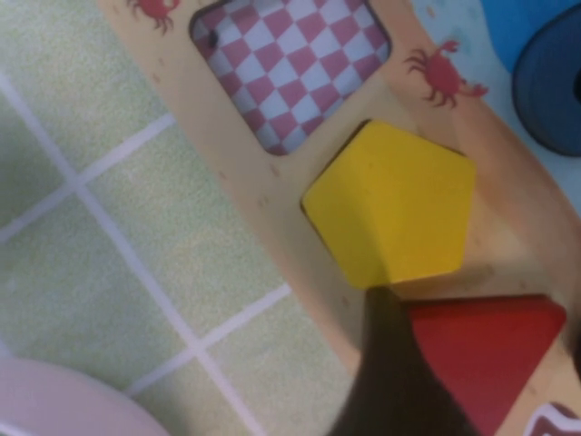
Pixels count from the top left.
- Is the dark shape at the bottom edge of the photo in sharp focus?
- No, it is blurry and out of focus.
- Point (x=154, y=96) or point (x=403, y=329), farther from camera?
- Point (x=154, y=96).
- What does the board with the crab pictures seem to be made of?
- It seems to be made of wood.
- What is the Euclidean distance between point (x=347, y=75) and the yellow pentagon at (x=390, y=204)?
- Approximately 3.1 centimetres.
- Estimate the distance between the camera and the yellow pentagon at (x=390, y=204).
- Approximately 12.2 centimetres.
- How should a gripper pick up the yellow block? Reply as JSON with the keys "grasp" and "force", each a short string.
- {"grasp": "close on opposite sides of the block and lift straight up", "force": "gentle but firm"}
